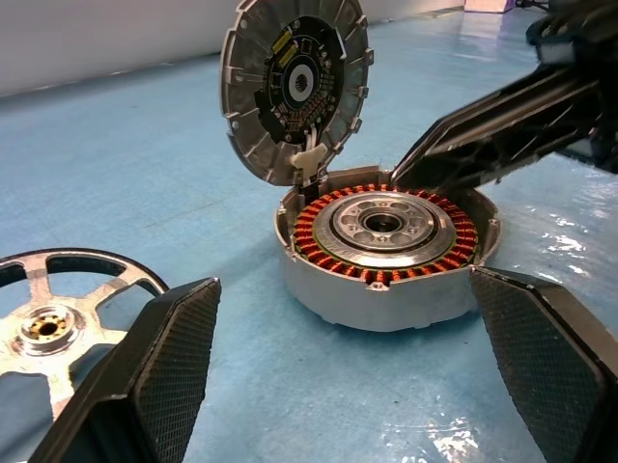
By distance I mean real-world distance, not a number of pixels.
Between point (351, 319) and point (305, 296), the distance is twenty-two millimetres.
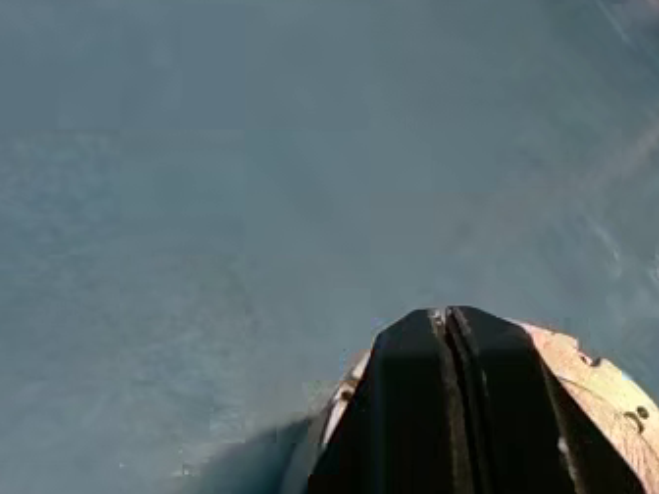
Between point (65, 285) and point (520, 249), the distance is one hundred seventy-four millimetres.
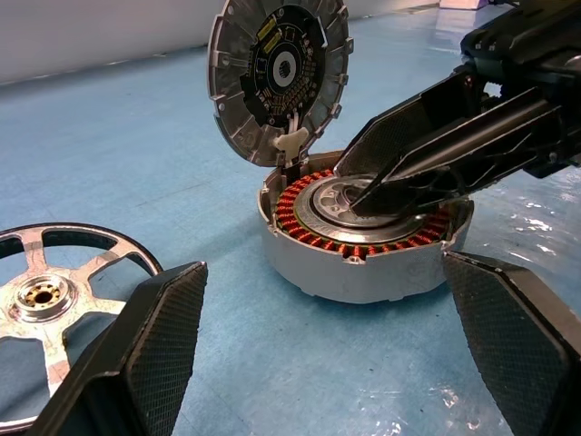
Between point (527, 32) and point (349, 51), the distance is seventy-seven millimetres.
